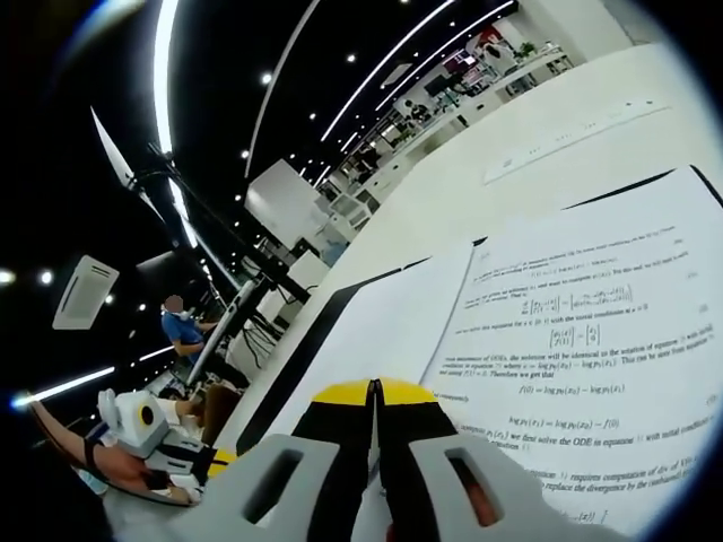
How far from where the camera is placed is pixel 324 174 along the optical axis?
17.003 ft

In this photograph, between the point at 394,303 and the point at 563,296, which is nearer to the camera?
the point at 563,296

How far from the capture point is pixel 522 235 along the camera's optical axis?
13.6 cm

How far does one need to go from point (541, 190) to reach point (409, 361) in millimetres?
179

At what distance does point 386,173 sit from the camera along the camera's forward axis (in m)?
2.484

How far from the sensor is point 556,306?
84 millimetres

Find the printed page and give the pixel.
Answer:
(589, 329)

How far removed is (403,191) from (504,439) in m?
0.661

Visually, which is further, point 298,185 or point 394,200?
point 298,185

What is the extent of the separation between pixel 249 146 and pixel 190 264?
3.020 m

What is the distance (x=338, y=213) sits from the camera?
336.8 cm

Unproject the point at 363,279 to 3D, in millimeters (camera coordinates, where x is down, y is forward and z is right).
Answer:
(4, 358, -11)

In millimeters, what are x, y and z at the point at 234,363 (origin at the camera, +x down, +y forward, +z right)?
(655, 1518, -1032)

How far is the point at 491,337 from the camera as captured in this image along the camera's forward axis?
0.346 ft

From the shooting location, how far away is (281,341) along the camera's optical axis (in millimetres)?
485

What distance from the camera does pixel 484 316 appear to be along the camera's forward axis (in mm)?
119

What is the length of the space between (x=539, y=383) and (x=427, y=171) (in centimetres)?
65.3

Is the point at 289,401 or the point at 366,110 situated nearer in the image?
the point at 289,401
